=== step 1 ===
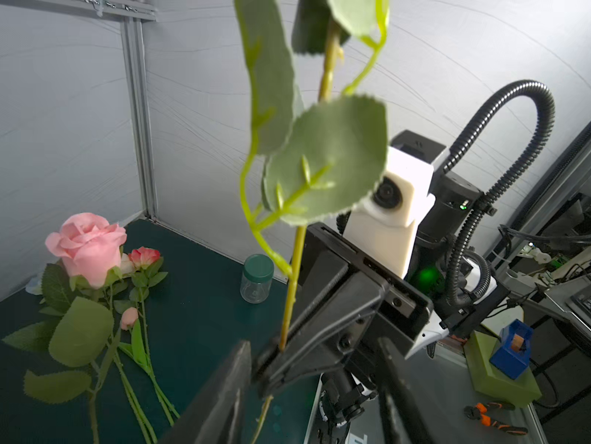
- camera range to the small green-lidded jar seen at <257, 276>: 66.9 centimeters.
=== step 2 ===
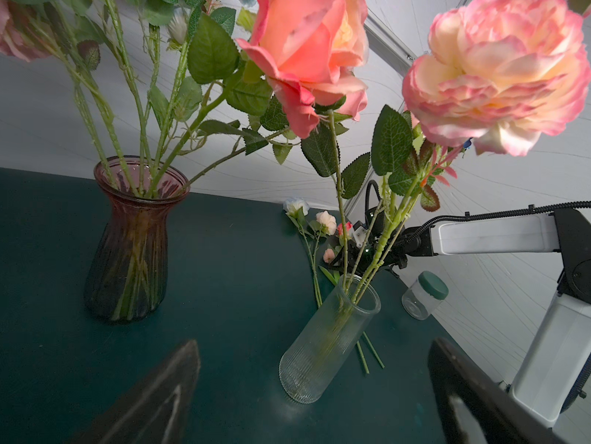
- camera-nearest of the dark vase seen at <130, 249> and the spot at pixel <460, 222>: The dark vase seen at <130, 249>.
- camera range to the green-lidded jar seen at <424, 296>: 67.2 centimeters.
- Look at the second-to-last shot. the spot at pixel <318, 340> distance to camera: 12.5 centimeters.
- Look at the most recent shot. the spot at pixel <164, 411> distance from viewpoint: 8.1 centimeters.
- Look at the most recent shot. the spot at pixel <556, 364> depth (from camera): 33.2 centimeters.
